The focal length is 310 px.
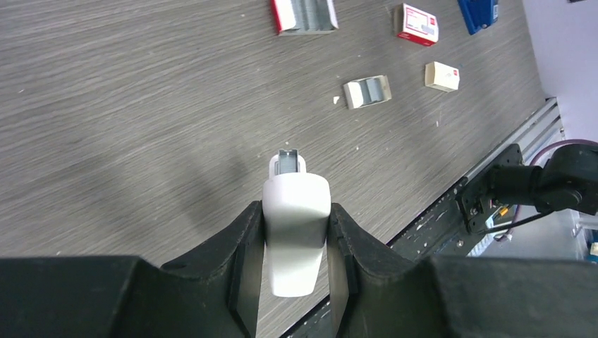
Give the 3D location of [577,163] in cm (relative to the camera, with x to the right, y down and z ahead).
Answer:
(36.4, -1.1, 39.3)

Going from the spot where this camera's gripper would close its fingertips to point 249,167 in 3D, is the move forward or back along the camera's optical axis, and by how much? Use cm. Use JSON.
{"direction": "forward", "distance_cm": 14.5}

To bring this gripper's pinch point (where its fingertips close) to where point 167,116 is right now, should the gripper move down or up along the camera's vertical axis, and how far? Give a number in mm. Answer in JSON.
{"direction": "up", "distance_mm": 64}

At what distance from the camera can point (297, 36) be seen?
324mm

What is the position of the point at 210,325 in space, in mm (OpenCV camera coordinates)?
(-18, 32, 62)

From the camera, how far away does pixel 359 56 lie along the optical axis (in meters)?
0.368

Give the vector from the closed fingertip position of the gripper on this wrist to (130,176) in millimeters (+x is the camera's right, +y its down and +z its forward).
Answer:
(-132, -14, 94)

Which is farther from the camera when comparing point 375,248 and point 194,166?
point 194,166

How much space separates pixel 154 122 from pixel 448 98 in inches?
16.14

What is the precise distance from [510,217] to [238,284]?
59.5 cm

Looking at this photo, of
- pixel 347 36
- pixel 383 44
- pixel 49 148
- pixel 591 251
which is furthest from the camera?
pixel 591 251

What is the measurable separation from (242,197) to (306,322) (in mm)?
154

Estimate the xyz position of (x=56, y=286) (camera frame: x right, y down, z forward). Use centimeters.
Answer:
(-2.5, 1.2, 3.1)

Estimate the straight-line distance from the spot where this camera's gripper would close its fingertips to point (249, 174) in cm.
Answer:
15.3

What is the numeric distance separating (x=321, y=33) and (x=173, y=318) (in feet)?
1.118

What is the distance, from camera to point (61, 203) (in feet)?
0.722

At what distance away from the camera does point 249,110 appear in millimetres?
296

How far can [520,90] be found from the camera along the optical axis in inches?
22.53

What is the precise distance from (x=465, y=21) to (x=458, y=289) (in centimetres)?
57.4

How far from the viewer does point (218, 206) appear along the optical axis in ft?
0.915

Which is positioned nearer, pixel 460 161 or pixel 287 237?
pixel 287 237

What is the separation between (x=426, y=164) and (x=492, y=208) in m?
0.167

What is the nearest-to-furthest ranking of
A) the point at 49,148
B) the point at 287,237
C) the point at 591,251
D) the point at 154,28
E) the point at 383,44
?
1. the point at 287,237
2. the point at 49,148
3. the point at 154,28
4. the point at 383,44
5. the point at 591,251

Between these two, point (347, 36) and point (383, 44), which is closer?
point (347, 36)

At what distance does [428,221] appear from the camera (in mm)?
427

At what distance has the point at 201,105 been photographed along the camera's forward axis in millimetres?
272

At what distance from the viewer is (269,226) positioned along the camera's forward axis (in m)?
0.130
